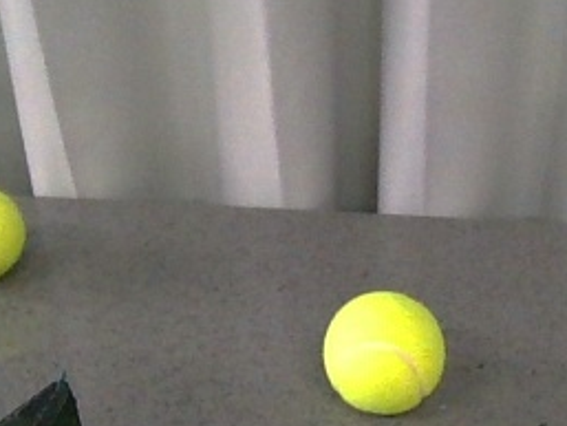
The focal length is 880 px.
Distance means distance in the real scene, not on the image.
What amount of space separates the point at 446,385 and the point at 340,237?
17.9cm

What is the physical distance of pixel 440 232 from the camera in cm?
66.1

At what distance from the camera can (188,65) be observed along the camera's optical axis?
68.5 centimetres

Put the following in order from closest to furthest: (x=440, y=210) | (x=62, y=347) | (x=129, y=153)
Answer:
(x=62, y=347) < (x=440, y=210) < (x=129, y=153)

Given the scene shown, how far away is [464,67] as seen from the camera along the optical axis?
619mm

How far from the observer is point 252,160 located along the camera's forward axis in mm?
694

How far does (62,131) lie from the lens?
692mm

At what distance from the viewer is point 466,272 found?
0.611m

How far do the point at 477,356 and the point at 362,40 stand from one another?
0.254m

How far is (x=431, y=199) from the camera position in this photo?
2.205 feet

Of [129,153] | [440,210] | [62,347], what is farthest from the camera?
[129,153]

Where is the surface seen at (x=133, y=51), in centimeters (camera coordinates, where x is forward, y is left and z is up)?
(68.1, 11.3, 12.3)

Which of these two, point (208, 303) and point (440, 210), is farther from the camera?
point (440, 210)

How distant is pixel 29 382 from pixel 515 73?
1.285 ft

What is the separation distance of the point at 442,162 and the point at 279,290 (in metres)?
0.162

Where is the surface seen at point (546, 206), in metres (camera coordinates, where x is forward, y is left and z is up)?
(0.699, -0.214, 0.005)

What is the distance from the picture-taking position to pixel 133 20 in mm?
669

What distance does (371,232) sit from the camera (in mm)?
665

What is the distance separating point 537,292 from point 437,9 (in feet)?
0.668

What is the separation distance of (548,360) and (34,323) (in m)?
0.328

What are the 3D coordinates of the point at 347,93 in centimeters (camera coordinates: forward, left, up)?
(67.3, -5.0, 9.1)
